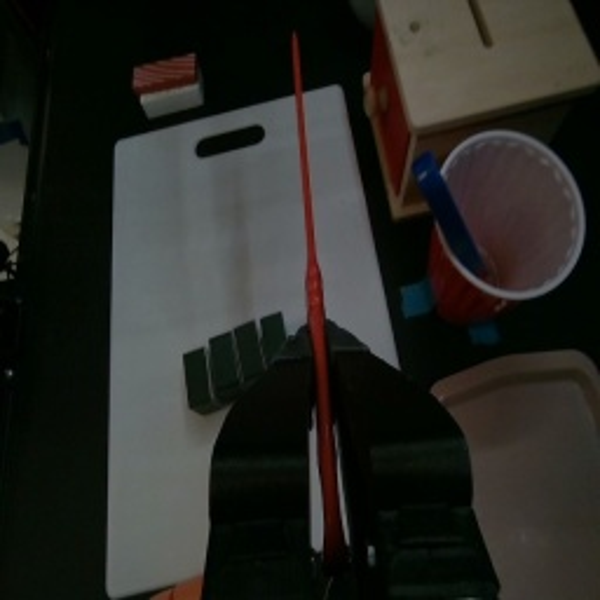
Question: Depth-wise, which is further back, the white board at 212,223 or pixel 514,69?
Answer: The white board at 212,223.

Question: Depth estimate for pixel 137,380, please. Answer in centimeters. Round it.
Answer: ~36 cm.

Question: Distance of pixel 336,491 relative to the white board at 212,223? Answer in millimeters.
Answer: ~336 mm.

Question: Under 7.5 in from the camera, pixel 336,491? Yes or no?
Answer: Yes.

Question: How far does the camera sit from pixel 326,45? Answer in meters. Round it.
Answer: ~0.46 m.

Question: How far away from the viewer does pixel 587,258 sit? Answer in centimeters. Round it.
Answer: ~36 cm.

